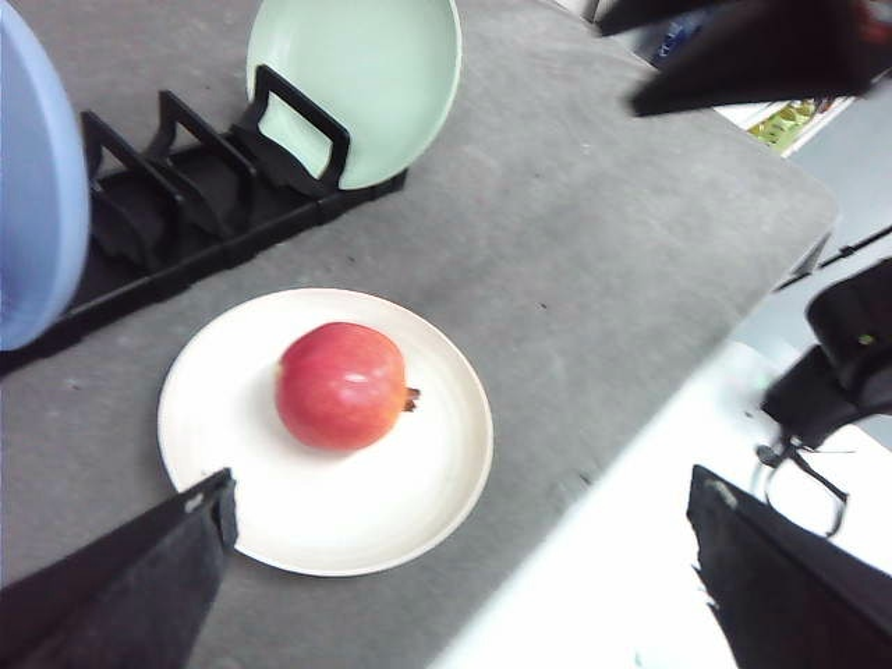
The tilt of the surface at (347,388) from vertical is 63 degrees.
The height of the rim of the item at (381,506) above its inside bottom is 2 cm.
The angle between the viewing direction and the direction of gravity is 42 degrees.
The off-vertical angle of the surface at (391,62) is 28 degrees.
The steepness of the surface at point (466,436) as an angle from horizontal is 30 degrees.
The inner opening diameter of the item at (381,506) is 19 cm.
